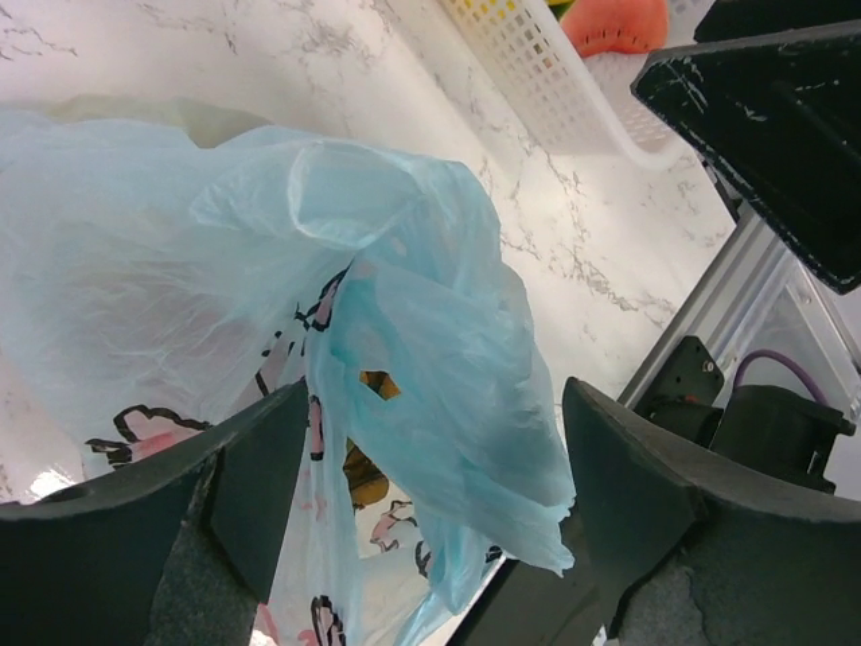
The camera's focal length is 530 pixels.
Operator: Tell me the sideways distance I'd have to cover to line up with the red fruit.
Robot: From here, 13.2 centimeters right.
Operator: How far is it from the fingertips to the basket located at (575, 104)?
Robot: I'd put it at 27.2 centimeters.
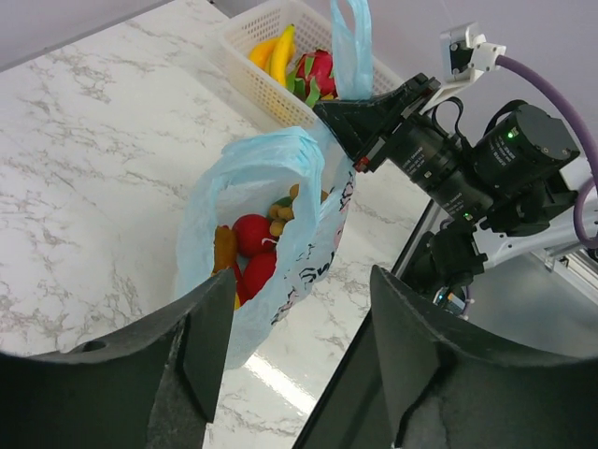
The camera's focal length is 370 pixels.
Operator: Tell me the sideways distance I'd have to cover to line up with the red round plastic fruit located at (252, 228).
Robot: From here, 7.2 centimeters left.
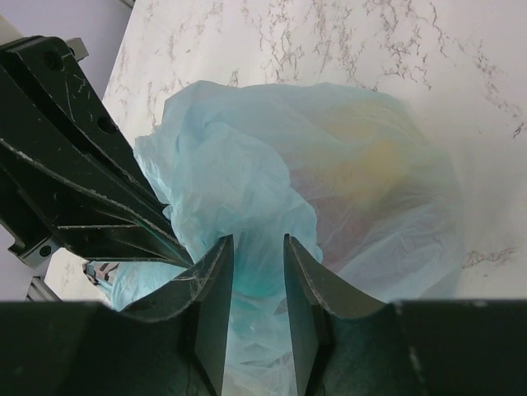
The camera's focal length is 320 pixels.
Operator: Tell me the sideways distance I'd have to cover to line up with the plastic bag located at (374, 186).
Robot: From here, 11.0 centimeters right.
